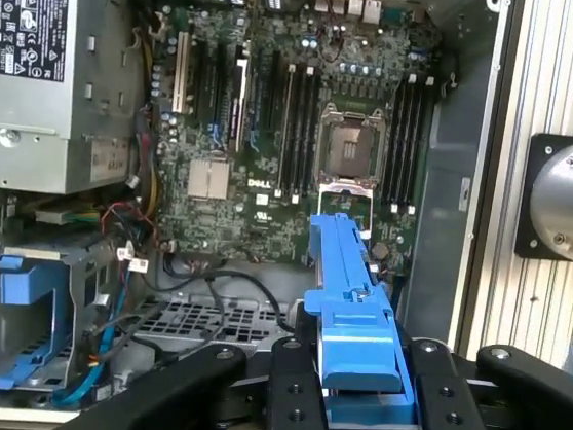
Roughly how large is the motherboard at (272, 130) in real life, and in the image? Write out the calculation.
Physical size ≈ 31.0 cm
Edge pixels: (159, 123), (426, 141)
Apparent size = √((426 - 159)² + (141 - 123)²) = 268 px
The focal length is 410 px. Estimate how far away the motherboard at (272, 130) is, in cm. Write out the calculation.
Depth = focal length × physical size / apparent size = 410 × 31.0 / 268 = 47.4 cm
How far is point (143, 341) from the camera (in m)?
0.41
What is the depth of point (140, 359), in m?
0.41
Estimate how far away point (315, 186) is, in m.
0.48
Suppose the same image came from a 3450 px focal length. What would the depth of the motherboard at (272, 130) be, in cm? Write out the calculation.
Depth = focal length × physical size / apparent size = 3450 × 31.0 / 268 = 399.1 cm
